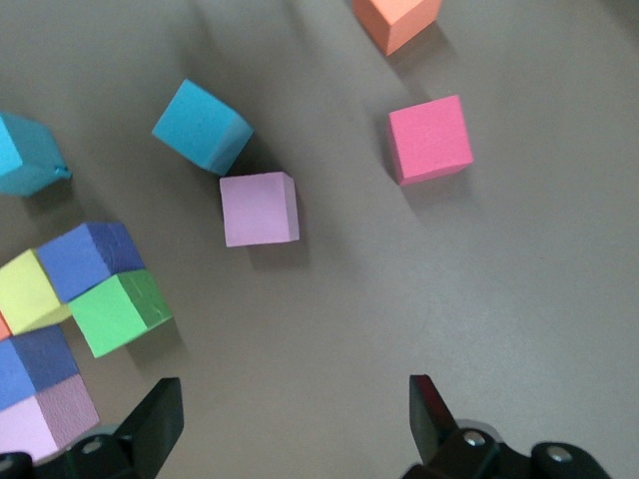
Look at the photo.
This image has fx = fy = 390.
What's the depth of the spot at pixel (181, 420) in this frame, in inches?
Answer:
Around 6 in.
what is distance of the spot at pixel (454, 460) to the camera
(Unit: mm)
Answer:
That's 94 mm.
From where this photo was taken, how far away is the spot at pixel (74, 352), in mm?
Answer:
Its depth is about 436 mm.
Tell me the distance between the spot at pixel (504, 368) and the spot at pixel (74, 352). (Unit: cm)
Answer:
Best guess: 47 cm.
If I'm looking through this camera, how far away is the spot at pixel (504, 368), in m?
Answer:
About 0.39 m from the camera.
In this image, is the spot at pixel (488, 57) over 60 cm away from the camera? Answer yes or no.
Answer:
No
